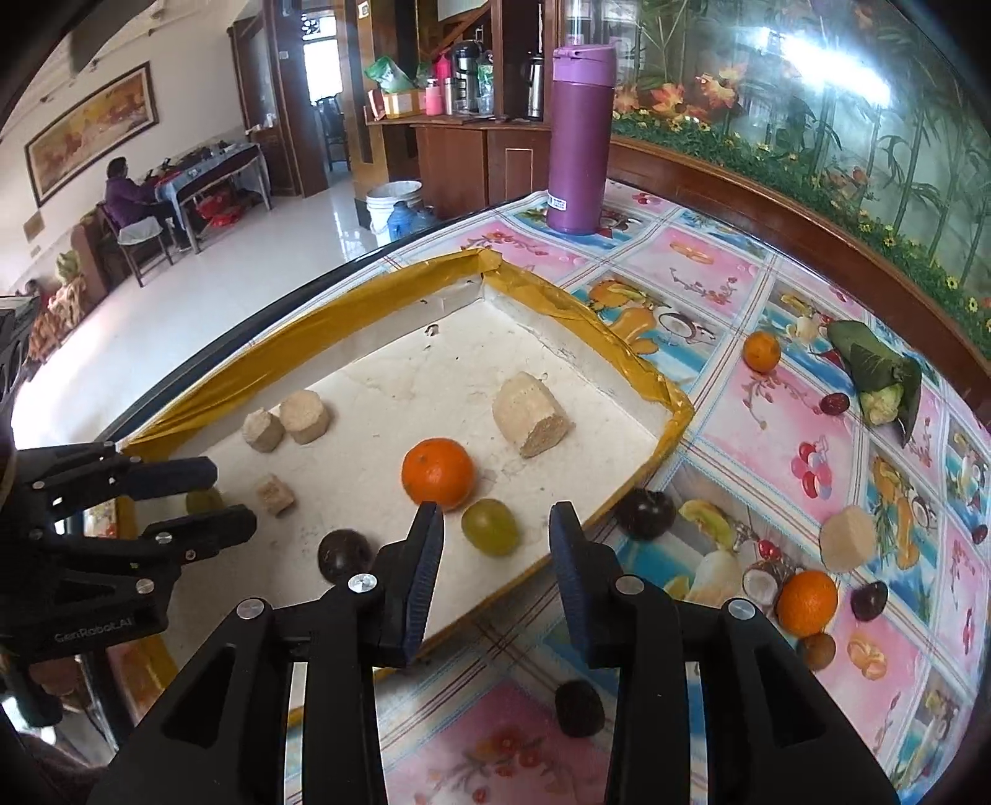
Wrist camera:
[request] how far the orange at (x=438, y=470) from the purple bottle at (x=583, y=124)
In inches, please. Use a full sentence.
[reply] The distance from the orange at (x=438, y=470) to the purple bottle at (x=583, y=124) is 13.7 inches.
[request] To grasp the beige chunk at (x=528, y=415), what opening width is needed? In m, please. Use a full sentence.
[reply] Edge to edge, the beige chunk at (x=528, y=415) spans 0.032 meters.
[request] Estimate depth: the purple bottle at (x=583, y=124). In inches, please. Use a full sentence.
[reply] The camera sees the purple bottle at (x=583, y=124) at a depth of 11.2 inches.
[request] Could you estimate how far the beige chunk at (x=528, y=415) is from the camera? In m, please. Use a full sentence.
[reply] The beige chunk at (x=528, y=415) has a depth from the camera of 0.183 meters.
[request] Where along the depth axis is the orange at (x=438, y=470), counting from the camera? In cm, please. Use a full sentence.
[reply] The orange at (x=438, y=470) is at a depth of 16.5 centimeters.
